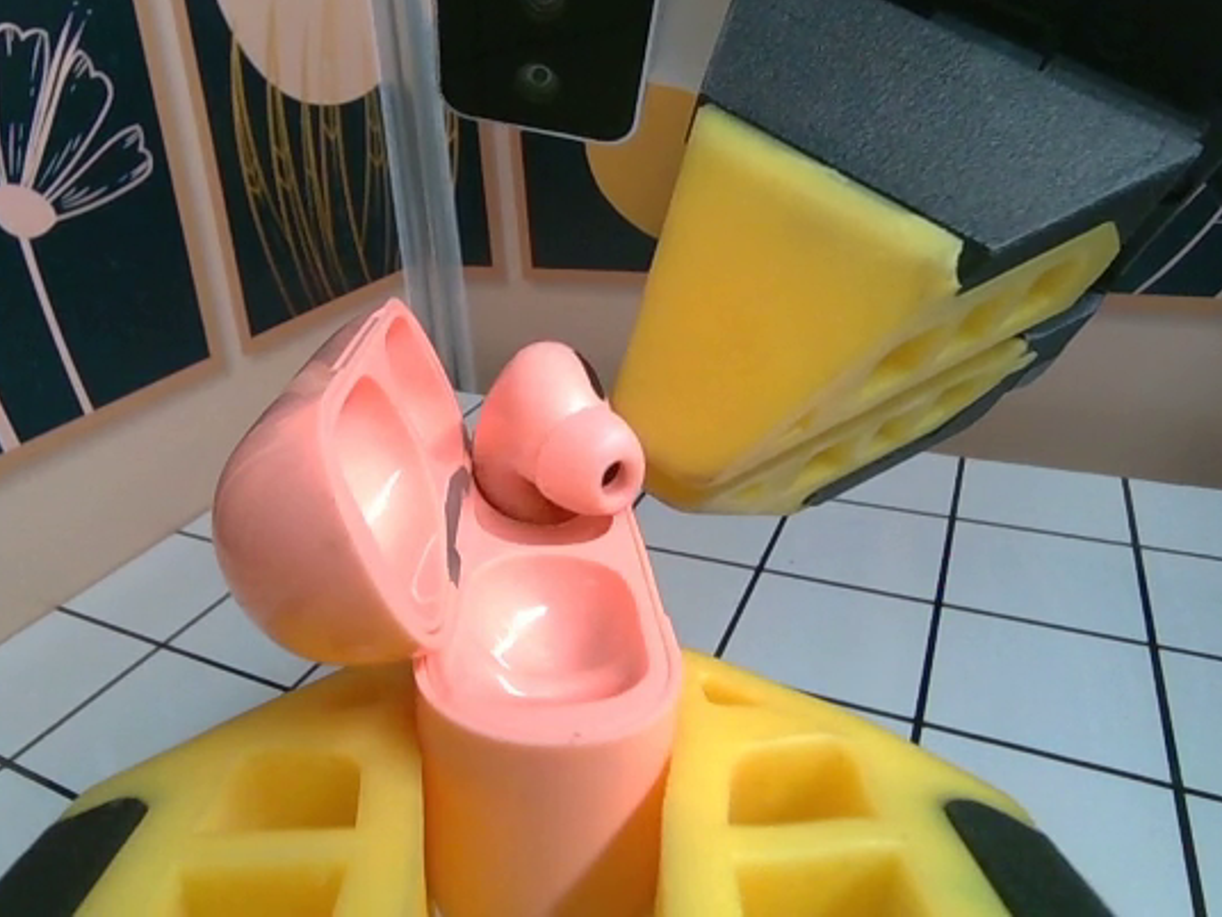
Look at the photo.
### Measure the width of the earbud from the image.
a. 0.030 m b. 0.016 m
b

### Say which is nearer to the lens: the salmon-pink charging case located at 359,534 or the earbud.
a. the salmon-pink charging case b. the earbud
a

